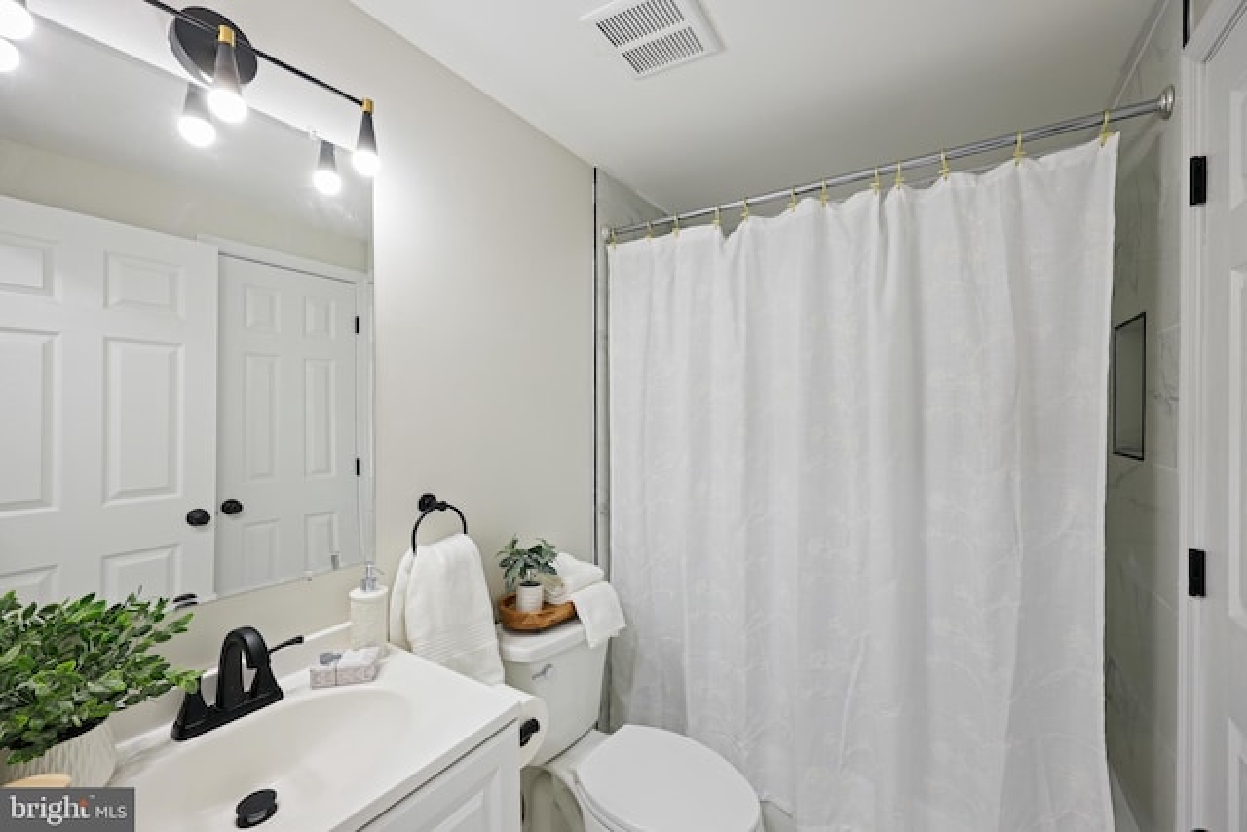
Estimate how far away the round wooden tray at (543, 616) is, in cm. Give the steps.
Opposite edges: (496, 607), (577, 617)
Real size ≈ 24.1 cm
Size in the image = √((577 − 496)² + (617 − 607)²) = 82 px
Focal length ≈ 540 px
Depth = focal length × real size ÷ size in the image = 540 × 24.1 ÷ 82 = 158.7 cm
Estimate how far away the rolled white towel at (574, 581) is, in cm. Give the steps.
Opposite edges: (544, 580), (604, 580)
Real size ≈ 19.6 cm
Size in the image = 604 − 544 = 60 px
Depth = focal length × real size ÷ size in the image = 540 × 19.6 ÷ 60 = 176.4 cm
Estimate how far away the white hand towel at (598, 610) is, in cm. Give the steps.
Opposite edges: (589, 585), (610, 638)
Real size ≈ 18.3 cm
Size in the image = √((610 − 589)² + (638 − 585)²) = 57 px
Depth = focal length × real size ÷ size in the image = 540 × 18.3 ÷ 57 = 173.4 cm
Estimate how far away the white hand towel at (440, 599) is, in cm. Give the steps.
Opposite edges: (460, 532), (460, 674)
Real size ≈ 36.2 cm
Size in the image = 674 − 532 = 142 px
Depth = focal length × real size ÷ size in the image = 540 × 36.2 ÷ 142 = 137.7 cm
